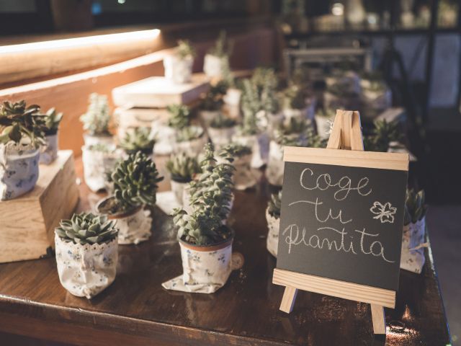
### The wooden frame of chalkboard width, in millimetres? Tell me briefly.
Probably around 125 millimetres.

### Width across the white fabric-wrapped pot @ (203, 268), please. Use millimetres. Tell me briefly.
roughly 68 millimetres

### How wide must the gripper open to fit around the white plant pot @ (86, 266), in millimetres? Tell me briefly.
It's about 66 millimetres across.

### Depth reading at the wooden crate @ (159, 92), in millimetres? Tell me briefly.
Roughly 1234 millimetres.

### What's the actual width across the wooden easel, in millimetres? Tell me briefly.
I'd put it at 124 millimetres.

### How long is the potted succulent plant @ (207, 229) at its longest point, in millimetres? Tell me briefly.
around 159 millimetres

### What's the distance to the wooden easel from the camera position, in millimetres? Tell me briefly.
Close to 702 millimetres.

